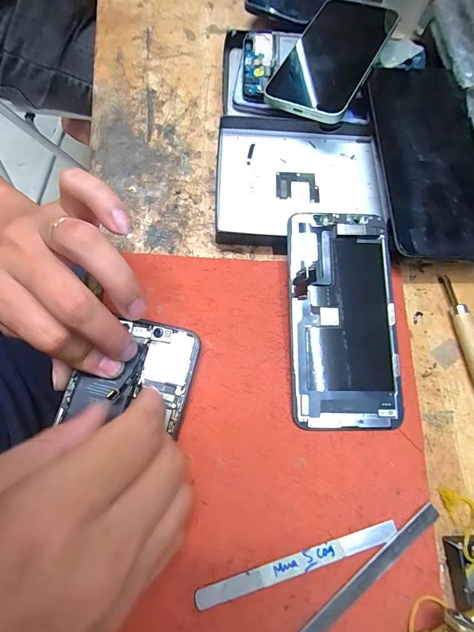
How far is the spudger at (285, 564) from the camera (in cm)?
18.3
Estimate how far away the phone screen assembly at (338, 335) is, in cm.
22.0
